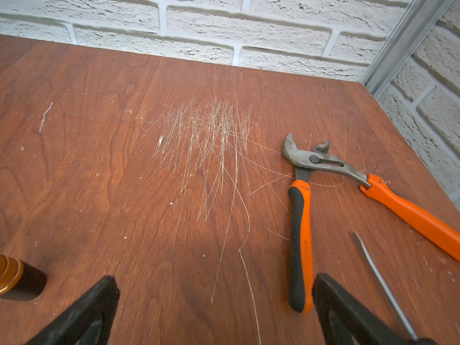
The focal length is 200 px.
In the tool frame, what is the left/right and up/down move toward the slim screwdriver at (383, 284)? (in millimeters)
Move the gripper 134 millimeters to the right and 59 millimeters down.
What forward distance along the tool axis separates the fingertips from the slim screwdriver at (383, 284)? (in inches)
1.8 inches more.
